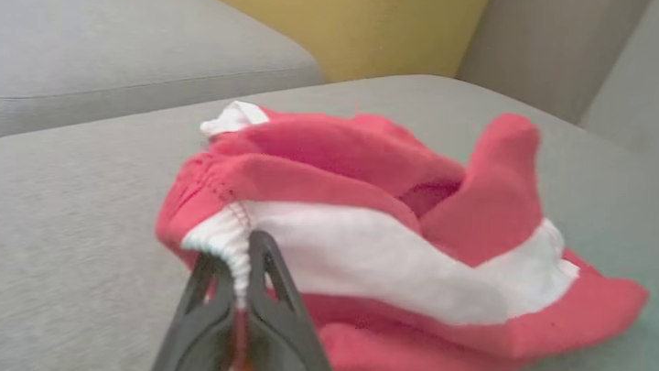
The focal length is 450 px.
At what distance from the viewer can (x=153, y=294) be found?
20.1 cm

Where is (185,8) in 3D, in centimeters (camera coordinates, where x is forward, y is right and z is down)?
(74.2, -24.3, -30.1)

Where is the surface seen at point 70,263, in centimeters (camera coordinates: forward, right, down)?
(20.3, -12.9, 3.9)

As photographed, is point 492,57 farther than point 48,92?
Yes

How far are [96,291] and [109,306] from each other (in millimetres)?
11

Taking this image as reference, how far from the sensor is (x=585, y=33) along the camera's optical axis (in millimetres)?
880

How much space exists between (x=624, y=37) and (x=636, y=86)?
118 mm

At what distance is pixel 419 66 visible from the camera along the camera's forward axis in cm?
86.5

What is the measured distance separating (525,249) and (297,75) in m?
0.520

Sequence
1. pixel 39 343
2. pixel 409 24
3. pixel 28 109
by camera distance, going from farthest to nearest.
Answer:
pixel 409 24 > pixel 28 109 > pixel 39 343

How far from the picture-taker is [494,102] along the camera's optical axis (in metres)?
0.669

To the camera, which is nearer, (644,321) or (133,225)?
(133,225)

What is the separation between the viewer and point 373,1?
75.6 cm

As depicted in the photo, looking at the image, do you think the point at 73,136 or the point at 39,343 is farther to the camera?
the point at 73,136

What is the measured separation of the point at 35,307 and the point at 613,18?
3.365ft

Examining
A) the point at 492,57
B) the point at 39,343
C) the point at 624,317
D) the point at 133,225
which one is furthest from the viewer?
the point at 492,57

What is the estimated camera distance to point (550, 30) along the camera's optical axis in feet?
2.989

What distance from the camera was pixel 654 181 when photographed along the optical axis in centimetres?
54.0

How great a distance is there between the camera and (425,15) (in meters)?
0.801

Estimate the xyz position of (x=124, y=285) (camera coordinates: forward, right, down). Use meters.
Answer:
(0.201, -0.099, 0.048)

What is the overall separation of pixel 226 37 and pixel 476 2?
0.478 m

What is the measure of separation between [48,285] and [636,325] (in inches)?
13.77

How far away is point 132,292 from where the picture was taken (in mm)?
199
